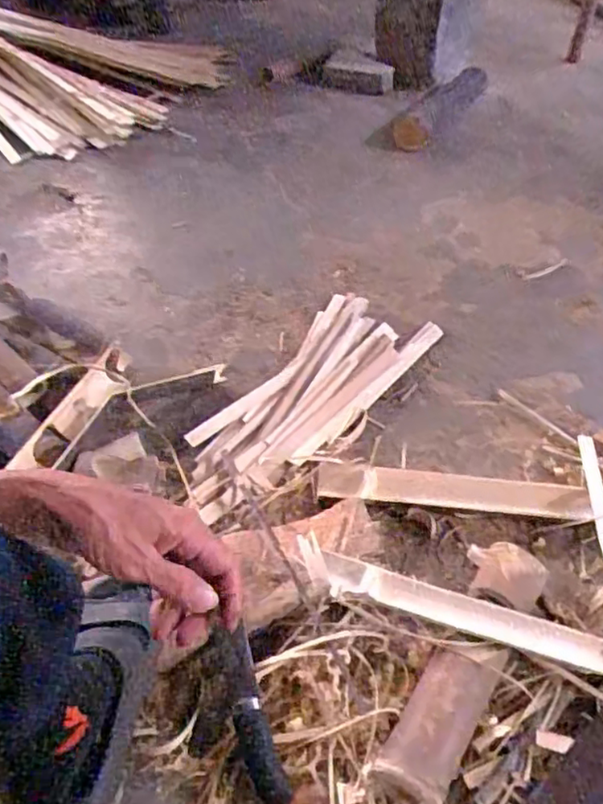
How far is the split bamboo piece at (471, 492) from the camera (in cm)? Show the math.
Opposite edges: (316, 478), (589, 504)
Physical span ~ 38.0 cm
Span in the image = sqrt((589 - 316)**2 + (504 - 478)**2) = 274 px
Focal length ~ 640 px
Depth = focal length * physical span / span in the image = 640 * 38.0 / 274 = 88.8 cm
